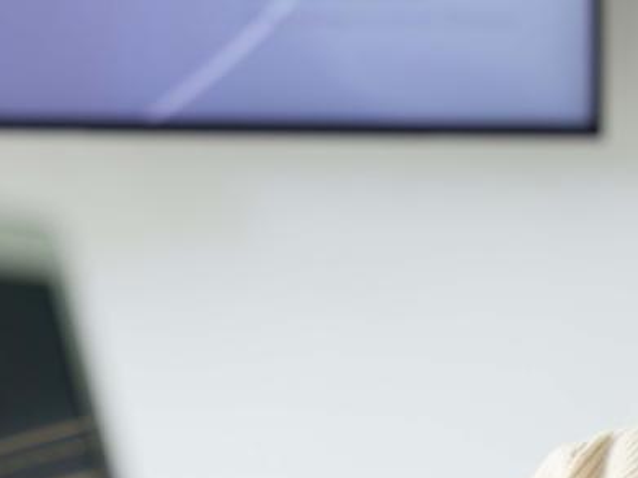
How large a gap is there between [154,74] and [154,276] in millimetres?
379

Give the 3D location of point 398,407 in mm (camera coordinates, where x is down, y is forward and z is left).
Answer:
(271, 3023, -129)

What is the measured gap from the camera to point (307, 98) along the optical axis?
2.83m

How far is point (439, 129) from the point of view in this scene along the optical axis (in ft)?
9.19

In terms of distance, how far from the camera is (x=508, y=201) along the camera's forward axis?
2.93m

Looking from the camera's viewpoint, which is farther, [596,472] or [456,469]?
[456,469]

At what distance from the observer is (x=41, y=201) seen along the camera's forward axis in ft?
9.93

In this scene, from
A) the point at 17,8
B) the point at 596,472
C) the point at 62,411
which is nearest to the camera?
the point at 62,411

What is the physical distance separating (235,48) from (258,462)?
2.29 ft

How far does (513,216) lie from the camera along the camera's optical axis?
2.93 m

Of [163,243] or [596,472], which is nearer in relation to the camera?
[596,472]

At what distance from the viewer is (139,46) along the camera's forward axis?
2.82 m

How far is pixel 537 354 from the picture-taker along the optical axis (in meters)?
2.95

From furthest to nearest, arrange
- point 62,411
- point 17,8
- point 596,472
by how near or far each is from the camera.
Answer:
point 17,8 → point 596,472 → point 62,411

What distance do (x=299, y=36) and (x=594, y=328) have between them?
645 millimetres

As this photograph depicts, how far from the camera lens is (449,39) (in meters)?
2.79

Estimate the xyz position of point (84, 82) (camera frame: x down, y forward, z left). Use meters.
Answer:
(-0.23, 2.82, 0.35)

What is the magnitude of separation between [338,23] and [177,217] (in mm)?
443

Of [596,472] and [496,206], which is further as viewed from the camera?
[496,206]

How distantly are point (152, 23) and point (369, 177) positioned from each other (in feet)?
1.39

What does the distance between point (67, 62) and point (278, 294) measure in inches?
20.1

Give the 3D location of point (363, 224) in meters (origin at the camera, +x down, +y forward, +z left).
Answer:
(-0.02, 2.99, -0.07)

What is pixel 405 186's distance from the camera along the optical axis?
2.97 metres
